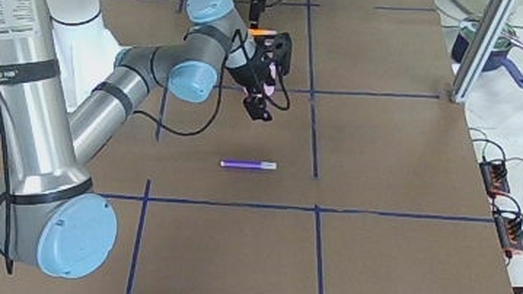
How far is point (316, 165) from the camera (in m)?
1.316
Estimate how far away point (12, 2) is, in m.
0.611
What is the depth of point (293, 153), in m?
1.339
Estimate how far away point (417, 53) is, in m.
1.564
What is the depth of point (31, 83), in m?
0.657
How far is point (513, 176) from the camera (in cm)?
142.8
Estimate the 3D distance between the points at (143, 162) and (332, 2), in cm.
87.3
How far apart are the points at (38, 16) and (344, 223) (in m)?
0.812
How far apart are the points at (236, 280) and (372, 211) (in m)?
0.365
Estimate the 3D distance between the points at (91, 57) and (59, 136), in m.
0.757
